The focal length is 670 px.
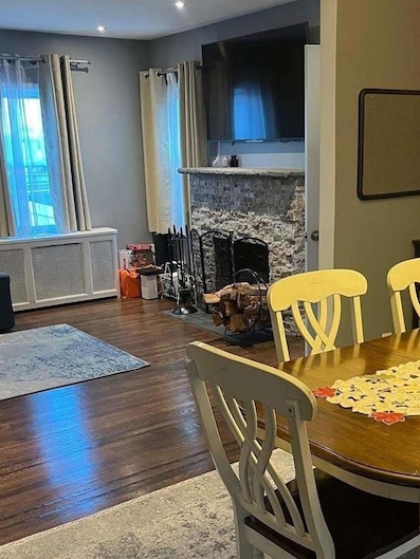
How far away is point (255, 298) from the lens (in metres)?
5.43

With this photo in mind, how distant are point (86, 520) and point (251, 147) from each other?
4136 mm

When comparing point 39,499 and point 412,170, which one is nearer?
point 39,499

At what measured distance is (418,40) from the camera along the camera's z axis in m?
3.92

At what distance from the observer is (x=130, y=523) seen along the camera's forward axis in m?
2.74

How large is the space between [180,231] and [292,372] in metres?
5.16

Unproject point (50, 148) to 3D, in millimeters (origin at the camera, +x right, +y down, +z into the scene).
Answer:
(-1577, -1287, 6934)

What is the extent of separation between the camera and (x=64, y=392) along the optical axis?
4396mm

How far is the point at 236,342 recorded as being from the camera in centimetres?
534

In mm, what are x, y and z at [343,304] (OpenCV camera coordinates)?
(778, 149, 3860)

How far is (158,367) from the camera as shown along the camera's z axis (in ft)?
15.8

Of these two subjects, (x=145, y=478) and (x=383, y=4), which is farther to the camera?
(x=383, y=4)

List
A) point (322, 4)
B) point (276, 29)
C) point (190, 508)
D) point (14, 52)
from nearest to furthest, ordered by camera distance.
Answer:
point (190, 508) < point (322, 4) < point (276, 29) < point (14, 52)

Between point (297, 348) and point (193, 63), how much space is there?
3037 mm

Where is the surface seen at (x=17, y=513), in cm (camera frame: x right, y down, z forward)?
(-84, 102, 290)

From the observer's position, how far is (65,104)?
6.90 m

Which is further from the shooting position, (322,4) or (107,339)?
(107,339)

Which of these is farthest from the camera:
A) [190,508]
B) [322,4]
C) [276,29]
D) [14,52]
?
[14,52]

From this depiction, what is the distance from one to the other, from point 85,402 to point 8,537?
152 cm

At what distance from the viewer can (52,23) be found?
20.8 feet

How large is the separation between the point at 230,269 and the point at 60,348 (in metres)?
1.83

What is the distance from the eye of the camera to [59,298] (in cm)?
685

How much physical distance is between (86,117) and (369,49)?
413 cm
